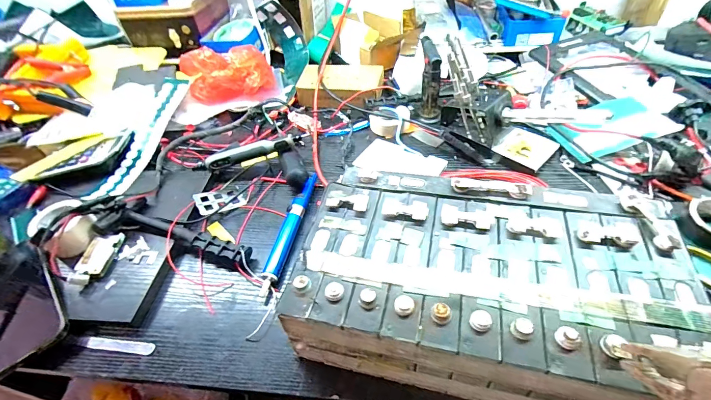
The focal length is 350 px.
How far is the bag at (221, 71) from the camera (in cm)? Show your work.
Edge pixels: (189, 89), (272, 69)
Actual size across the view ≈ 16.0 cm
Size in pixels = √((272 − 189)² + (89 − 69)²) = 85 px
Distance = focal length × actual size ÷ size in pixels = 350 × 16.0 ÷ 85 = 65.9 cm
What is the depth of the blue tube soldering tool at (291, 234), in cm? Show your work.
Edge pixels: (311, 173), (262, 297)
Actual size across the view ≈ 17.1 cm
Size in pixels = √((311 − 262)² + (297 − 173)²) = 133 px
Distance = focal length × actual size ÷ size in pixels = 350 × 17.1 ÷ 133 = 45.0 cm
